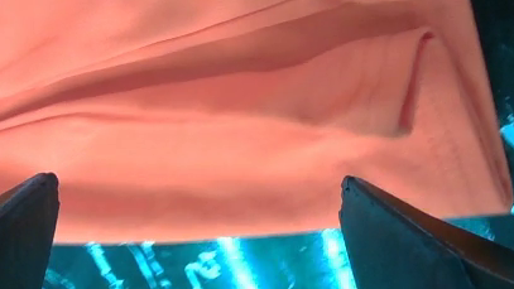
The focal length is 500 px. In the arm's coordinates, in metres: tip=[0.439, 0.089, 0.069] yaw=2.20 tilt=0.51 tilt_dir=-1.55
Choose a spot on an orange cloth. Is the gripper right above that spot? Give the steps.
Orange cloth: pixel (201, 17)
Going straight down, the gripper lands at: (249, 110)
Gap right in the picture ≈ -0.023 m
Gap up in the picture ≈ 0.030 m
Picture right, in the arm's axes = (cos(yaw), sin(yaw)) = (cos(2.20), sin(2.20)) = (-0.589, 0.808)
Picture up, in the arm's axes = (-sin(yaw), cos(yaw)) = (-0.808, -0.589)
Move = gap right * picture right + gap up * picture up = -0.023 * (-0.589, 0.808) + 0.030 * (-0.808, -0.589) = (-0.011, -0.036) m
Target = tip + move = (0.439, 0.089) + (-0.011, -0.036) = (0.428, 0.053) m
Distance to move = sqrt((-0.011)^2 + (-0.036)^2) = 0.038 m
Lined up (within 0.02 m)? 0.038 >= 0.02, so no
